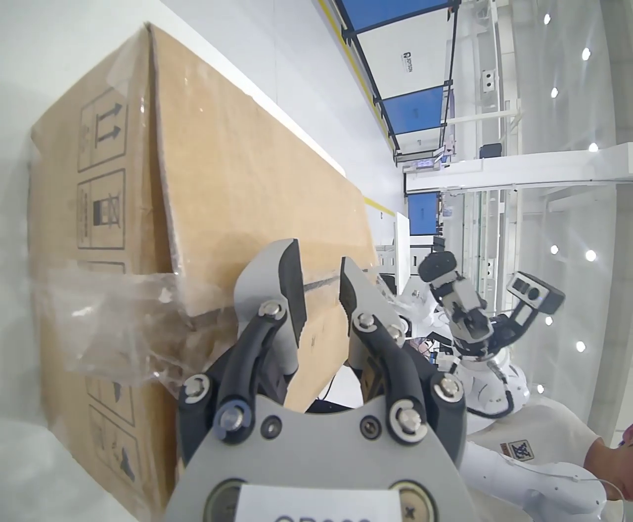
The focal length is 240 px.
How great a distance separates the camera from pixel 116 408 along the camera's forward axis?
102 millimetres

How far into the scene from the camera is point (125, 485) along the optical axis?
0.10 meters

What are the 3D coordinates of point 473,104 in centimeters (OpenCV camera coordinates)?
(411.4, -433.4, 624.2)

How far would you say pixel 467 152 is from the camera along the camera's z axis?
6800 millimetres

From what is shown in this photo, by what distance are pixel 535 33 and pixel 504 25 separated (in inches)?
35.63

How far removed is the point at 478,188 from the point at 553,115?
274.9 centimetres

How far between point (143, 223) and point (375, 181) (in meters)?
3.98

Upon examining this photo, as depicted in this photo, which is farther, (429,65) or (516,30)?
(516,30)

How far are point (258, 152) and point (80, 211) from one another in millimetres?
93

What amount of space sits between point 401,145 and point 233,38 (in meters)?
5.11

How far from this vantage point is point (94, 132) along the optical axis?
0.10 metres

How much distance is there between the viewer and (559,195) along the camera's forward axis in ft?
21.83

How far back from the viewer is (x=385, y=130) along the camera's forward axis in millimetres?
4390

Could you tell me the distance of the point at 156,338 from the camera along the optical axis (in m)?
0.09

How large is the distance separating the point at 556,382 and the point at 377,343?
9487mm

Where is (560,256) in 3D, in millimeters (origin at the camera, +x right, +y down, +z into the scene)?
(7117, -116, 6715)

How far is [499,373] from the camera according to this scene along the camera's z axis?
344 mm

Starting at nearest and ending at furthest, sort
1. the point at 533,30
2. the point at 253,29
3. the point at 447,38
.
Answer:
the point at 253,29, the point at 447,38, the point at 533,30

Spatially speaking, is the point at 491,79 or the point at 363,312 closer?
the point at 363,312

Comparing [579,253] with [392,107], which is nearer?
[392,107]

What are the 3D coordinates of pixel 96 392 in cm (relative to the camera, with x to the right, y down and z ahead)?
(-11.4, 6.6, 11.0)

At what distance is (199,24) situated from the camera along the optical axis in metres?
0.88

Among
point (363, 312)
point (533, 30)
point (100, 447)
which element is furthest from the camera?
point (533, 30)
